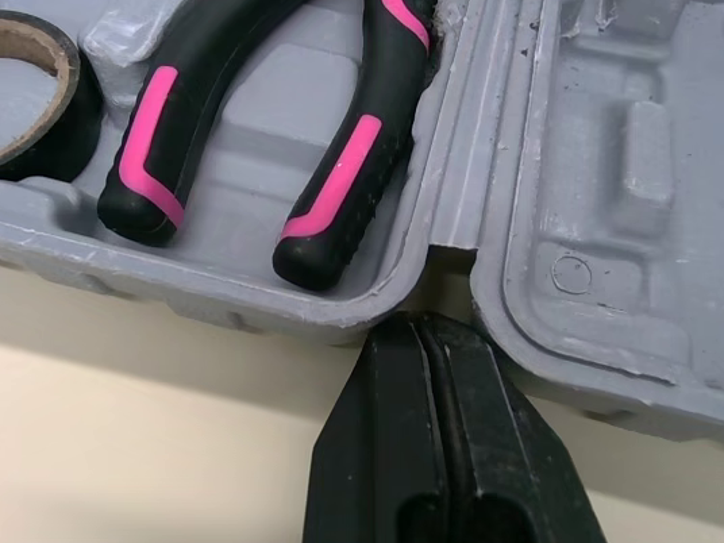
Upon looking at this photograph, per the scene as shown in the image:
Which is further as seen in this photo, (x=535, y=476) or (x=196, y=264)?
(x=196, y=264)

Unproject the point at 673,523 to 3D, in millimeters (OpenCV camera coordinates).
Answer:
(51, 41, 85)

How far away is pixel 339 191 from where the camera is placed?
0.092 metres

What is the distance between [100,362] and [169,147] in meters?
0.042

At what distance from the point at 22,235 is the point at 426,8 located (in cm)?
9.0

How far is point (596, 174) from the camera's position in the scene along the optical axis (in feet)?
0.342

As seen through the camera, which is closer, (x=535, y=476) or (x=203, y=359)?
(x=535, y=476)

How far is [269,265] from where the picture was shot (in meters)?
0.100

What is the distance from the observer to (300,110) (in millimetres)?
114

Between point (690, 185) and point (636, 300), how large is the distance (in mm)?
30

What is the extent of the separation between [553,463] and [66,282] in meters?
0.088

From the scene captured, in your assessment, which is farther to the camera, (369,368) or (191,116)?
(191,116)

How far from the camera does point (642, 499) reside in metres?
0.086

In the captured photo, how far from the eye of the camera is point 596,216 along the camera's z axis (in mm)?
100

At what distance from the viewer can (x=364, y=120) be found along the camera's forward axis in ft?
0.326

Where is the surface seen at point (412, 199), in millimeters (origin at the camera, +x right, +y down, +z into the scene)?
(9, -13, 92)

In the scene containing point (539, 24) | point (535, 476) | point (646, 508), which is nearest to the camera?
point (535, 476)

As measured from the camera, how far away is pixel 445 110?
0.100m

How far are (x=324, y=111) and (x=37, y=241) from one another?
6.0 cm

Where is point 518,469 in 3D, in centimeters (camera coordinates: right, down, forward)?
(1.7, 2.2, 5.8)

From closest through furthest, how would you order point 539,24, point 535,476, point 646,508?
point 535,476, point 646,508, point 539,24

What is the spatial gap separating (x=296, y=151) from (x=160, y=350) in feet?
0.156

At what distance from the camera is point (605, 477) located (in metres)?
0.087
